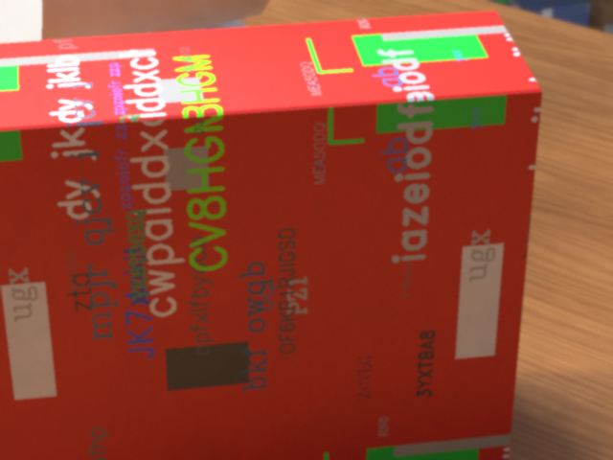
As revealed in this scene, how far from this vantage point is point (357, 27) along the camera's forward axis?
1.781ft

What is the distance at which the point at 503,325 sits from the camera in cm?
55.5

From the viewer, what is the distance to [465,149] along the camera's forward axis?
515mm

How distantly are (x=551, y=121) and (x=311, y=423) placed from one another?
11.45 inches

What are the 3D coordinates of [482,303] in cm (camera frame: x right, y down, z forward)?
(5.8, 2.4, 54.9)

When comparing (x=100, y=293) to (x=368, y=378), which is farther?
(x=368, y=378)

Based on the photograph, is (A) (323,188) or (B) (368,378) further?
(B) (368,378)

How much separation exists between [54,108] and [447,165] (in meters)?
0.123

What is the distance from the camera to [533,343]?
2.145 ft

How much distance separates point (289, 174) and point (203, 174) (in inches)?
1.05

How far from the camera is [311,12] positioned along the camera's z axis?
90.4 centimetres

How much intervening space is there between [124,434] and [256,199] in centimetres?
10.0

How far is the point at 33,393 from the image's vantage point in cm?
54.0

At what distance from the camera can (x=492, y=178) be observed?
1.713ft

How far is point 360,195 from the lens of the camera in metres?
0.518

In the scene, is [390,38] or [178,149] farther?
[390,38]

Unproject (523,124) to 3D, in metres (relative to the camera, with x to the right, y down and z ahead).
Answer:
(0.067, -0.033, 0.513)

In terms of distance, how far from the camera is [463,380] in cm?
56.6

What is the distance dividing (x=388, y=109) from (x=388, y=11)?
411 mm

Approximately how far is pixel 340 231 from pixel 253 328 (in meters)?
0.045

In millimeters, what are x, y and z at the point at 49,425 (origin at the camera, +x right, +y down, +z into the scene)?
(-85, 65, 549)
